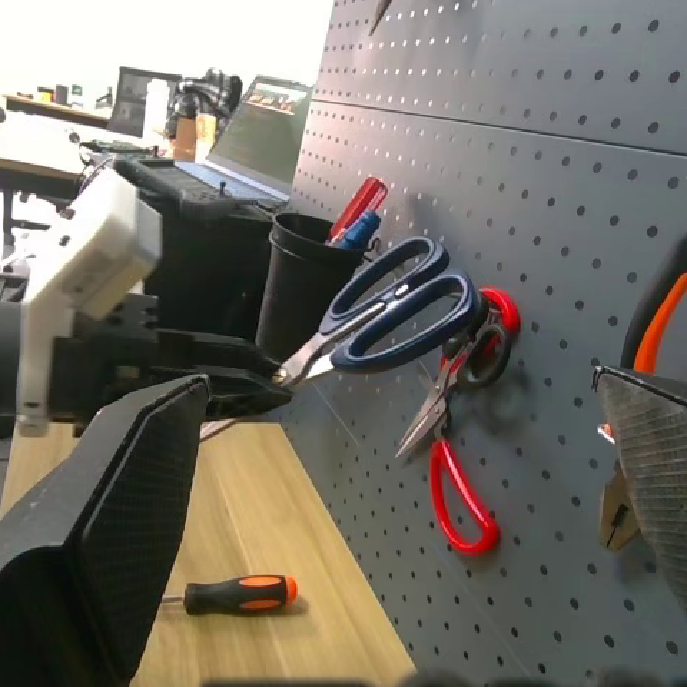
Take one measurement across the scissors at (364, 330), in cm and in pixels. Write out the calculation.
Actual size ~ 10.5 cm
Opposite edges: (279, 385), (456, 271)
Size in the image = sqrt((456 - 279)**2 + (385 - 271)**2) = 211 px
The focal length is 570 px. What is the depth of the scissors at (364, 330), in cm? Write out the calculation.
Distance = focal length * actual size / size in the image = 570 * 10.5 / 211 = 28.4 cm
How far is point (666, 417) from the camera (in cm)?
8.4
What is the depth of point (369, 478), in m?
0.497
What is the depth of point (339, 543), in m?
0.527
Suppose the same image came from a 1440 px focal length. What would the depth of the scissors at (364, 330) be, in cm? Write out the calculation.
Distance = focal length * actual size / size in the image = 1440 * 10.5 / 211 = 71.7 cm
